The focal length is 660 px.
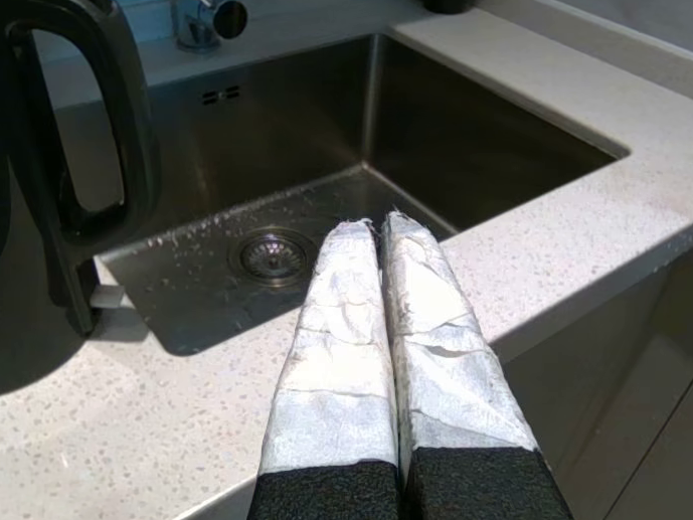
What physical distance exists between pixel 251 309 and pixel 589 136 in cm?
37.5

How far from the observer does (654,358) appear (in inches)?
27.88

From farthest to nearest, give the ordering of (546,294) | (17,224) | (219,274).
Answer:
1. (219,274)
2. (546,294)
3. (17,224)

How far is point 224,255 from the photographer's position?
70.1cm

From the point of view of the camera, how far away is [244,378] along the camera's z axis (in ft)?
1.345

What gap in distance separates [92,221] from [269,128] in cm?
39.8

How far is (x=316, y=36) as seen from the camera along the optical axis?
2.478 feet

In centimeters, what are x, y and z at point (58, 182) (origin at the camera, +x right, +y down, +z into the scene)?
(-15.8, -4.2, 35.3)

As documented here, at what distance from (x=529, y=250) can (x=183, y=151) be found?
0.375 metres

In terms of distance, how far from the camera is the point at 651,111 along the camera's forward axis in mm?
695

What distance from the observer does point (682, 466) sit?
743 millimetres

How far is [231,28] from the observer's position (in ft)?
2.257

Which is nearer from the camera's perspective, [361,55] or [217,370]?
[217,370]

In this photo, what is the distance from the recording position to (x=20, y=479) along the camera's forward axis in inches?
13.48

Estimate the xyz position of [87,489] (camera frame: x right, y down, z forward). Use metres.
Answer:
(-0.139, 0.123, 0.341)

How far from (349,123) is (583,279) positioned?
405mm

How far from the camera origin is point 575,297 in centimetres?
50.0

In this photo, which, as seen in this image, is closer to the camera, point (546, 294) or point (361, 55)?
point (546, 294)

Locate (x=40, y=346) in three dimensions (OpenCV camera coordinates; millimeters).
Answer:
(-183, 52, 382)

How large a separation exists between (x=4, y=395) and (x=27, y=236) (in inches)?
4.35

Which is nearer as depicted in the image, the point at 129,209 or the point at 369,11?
the point at 129,209

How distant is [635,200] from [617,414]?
1.047ft

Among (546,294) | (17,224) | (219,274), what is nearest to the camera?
(17,224)
